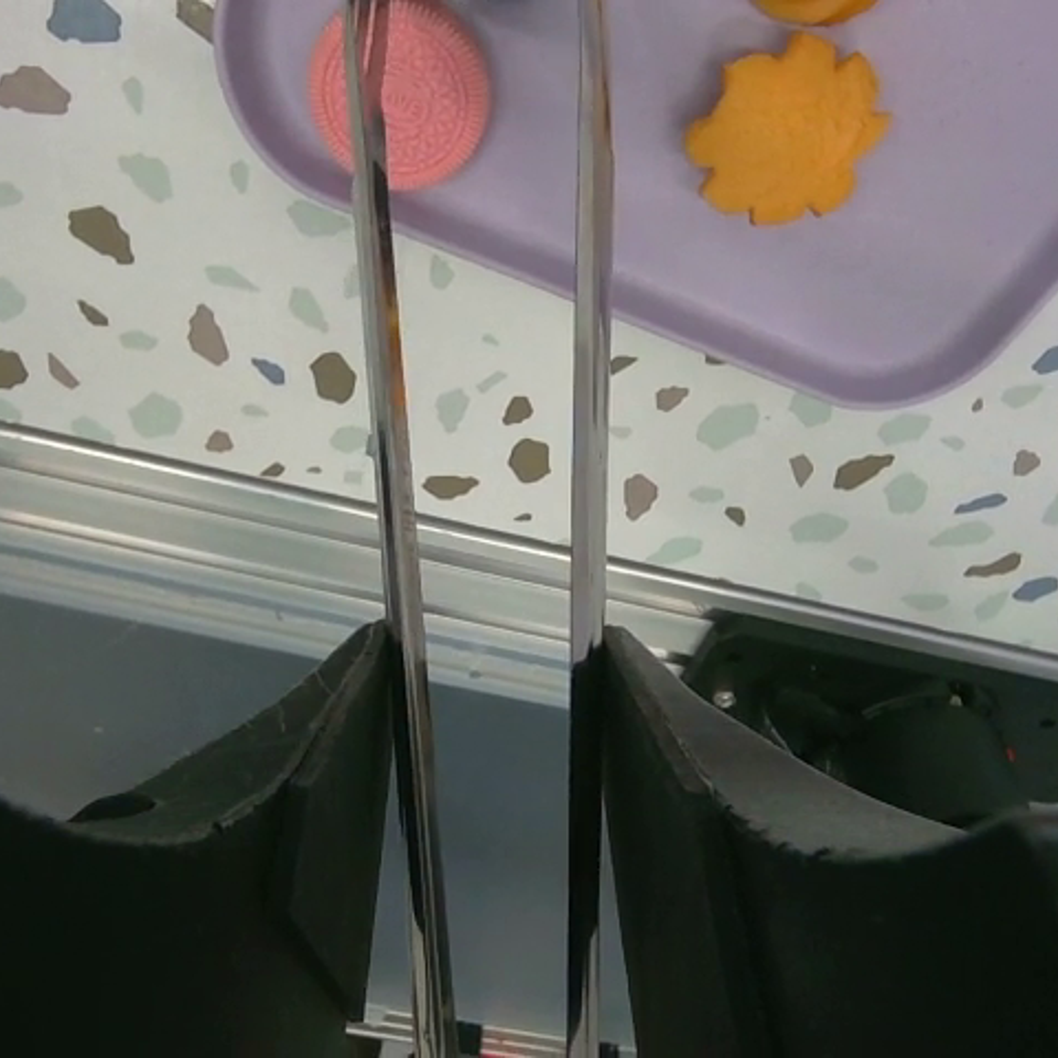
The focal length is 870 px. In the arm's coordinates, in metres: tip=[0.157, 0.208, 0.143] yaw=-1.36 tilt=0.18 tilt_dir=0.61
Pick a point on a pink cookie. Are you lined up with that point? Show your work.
Pink cookie: at (435, 98)
Spot straight below the gripper: (533, 295)
Offset right in the image ~ -0.025 m
Offset up in the image ~ 0.056 m
Image right, in the arm's axes = (cos(yaw), sin(yaw)) = (cos(-1.36), sin(-1.36)) = (0.209, -0.978)
Image up, in the arm's axes = (-sin(yaw), cos(yaw)) = (0.978, 0.209)
Move = offset right * image right + offset up * image up = -0.025 * (0.209, -0.978) + 0.056 * (0.978, 0.209) = (0.050, 0.036) m
New position = tip + move = (0.157, 0.208) + (0.050, 0.036) = (0.207, 0.244) m
Distance to move = sqrt(0.050**2 + 0.036**2) = 0.062 m
Lined up (within 0.02 m)? 0.062 >= 0.02, so no
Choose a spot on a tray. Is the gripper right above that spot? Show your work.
Tray: at (1043, 111)
Spot straight below the gripper: (533, 295)
Offset right in the image ~ 0.123 m
Offset up in the image ~ 0.055 m
Image right, in the arm's axes = (cos(yaw), sin(yaw)) = (cos(-1.36), sin(-1.36)) = (0.209, -0.978)
Image up, in the arm's axes = (-sin(yaw), cos(yaw)) = (0.978, 0.209)
Move = offset right * image right + offset up * image up = 0.123 * (0.209, -0.978) + 0.055 * (0.978, 0.209) = (0.079, -0.109) m
New position = tip + move = (0.157, 0.208) + (0.079, -0.109) = (0.236, 0.099) m
Distance to move = sqrt(0.079**2 + (-0.109)**2) = 0.135 m
Lined up (within 0.02 m)? 0.135 >= 0.02, so no
